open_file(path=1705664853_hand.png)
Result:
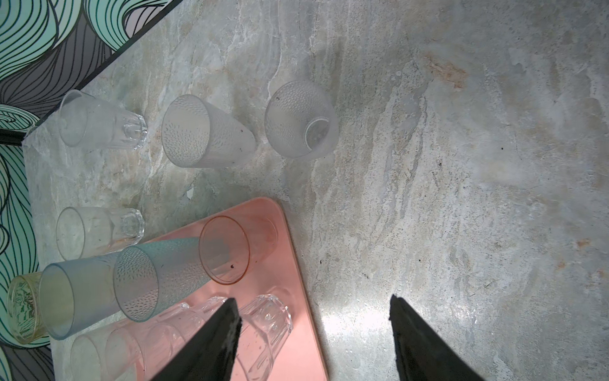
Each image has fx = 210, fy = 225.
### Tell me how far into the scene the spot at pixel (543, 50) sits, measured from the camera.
Approx. 21.6 centimetres.

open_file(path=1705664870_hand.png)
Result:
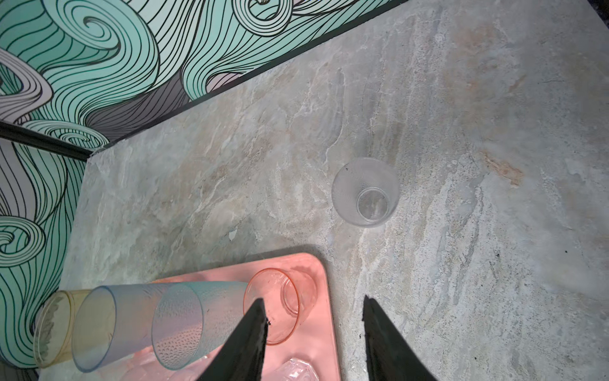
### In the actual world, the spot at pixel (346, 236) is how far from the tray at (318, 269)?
Approx. 6.0 centimetres.

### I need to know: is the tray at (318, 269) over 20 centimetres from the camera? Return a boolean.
True

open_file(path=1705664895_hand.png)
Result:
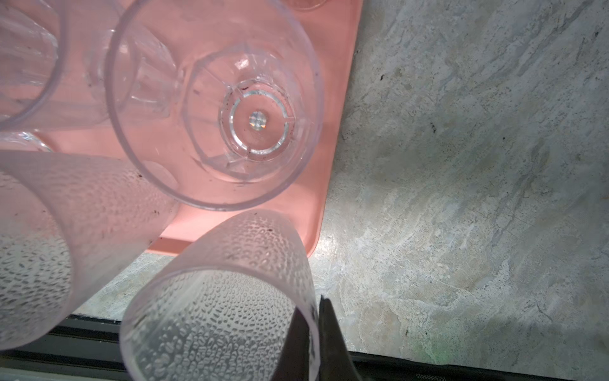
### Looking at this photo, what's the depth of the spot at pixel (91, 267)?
Approx. 9.4 centimetres.

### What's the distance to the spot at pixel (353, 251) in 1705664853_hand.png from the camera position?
Approx. 27.4 centimetres.

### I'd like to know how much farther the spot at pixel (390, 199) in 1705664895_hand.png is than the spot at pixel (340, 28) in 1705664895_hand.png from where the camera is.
Approx. 3.0 centimetres.

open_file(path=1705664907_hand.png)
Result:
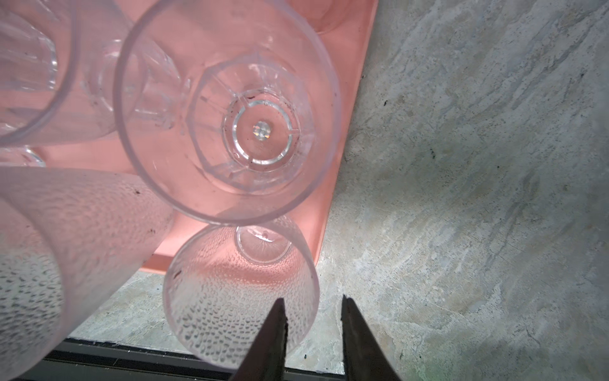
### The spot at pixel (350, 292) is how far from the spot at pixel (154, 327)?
Approx. 17.8 centimetres.

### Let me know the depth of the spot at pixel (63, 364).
Approx. 18.1 centimetres.

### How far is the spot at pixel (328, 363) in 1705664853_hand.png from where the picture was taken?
Approx. 28.1 centimetres.

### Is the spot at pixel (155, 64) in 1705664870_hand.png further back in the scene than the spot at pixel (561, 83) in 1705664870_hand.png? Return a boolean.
True

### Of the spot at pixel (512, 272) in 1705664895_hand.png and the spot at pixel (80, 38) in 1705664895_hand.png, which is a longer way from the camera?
The spot at pixel (512, 272) in 1705664895_hand.png.

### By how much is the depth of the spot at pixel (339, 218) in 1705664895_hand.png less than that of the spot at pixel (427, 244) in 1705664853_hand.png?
5.1 centimetres.

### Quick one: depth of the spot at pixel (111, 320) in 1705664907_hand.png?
Approx. 18.5 centimetres.

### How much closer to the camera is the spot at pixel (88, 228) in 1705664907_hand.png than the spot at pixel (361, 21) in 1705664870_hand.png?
33.9 centimetres.

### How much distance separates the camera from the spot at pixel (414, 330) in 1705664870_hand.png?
Approx. 25.3 centimetres.

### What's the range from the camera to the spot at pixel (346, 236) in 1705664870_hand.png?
Approx. 31.0 centimetres.

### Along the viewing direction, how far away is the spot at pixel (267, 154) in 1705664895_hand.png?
Approx. 17.8 centimetres.

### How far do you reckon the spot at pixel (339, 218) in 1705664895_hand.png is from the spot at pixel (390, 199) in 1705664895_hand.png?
Approx. 4.9 centimetres.

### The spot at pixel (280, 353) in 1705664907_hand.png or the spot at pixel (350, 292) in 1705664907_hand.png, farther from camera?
The spot at pixel (350, 292) in 1705664907_hand.png.

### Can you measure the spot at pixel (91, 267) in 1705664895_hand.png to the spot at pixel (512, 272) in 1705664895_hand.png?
Approx. 32.9 centimetres.

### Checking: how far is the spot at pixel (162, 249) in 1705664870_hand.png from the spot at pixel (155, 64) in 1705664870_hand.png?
Approx. 37.9 centimetres.

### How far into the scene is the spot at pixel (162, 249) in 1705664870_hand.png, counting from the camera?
Approx. 43.3 centimetres.

